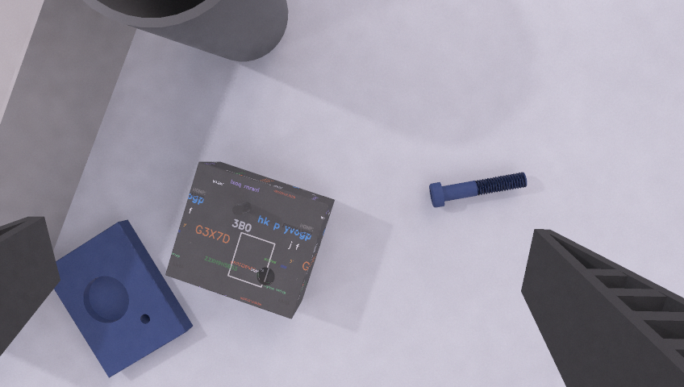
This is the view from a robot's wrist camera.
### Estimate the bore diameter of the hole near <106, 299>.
Approximately 25 mm.

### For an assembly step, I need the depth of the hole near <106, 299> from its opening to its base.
Approximately 5 mm.

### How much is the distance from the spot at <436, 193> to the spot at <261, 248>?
Approximately 88 mm.

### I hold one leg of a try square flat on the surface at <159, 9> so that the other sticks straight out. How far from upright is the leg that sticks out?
Approximately 84°.

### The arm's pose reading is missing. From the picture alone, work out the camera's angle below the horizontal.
Approximately 84°.

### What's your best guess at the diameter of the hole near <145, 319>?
Approximately 5 mm.

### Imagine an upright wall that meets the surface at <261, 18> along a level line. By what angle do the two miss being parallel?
Approximately 6°.

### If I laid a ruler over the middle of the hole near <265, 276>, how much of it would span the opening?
Approximately 9 mm.

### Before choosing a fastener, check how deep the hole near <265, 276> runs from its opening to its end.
Approximately 4 mm.

